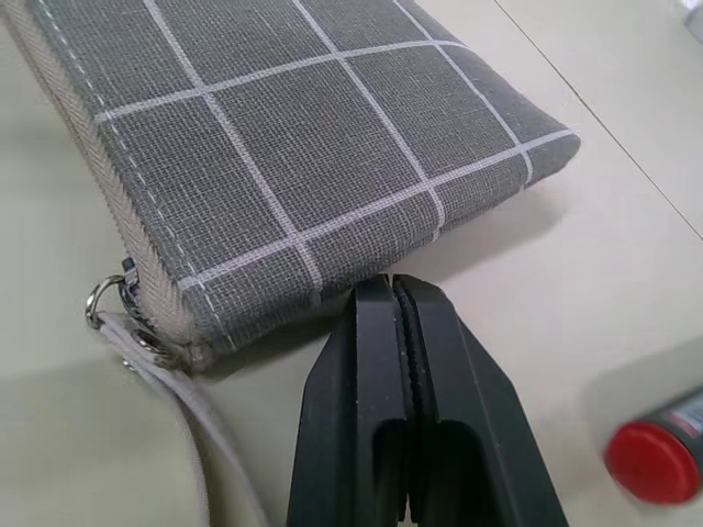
Operator: Looking from the camera, how much further away is the grid pouch at x=286, y=153 than point x=398, y=393?
Robot: 1.2 inches.
Operator: Looking from the camera, how much further away is point x=155, y=422 than point x=462, y=374?
Robot: 0.9 inches.
Operator: Distance of point x=363, y=160 from the lens?
Robot: 3.6 inches.
Operator: Need depth of point x=305, y=164 from the camera.
Robot: 3.5 inches.
Operator: the depth at point x=226, y=406?
Robot: 3.6 inches.
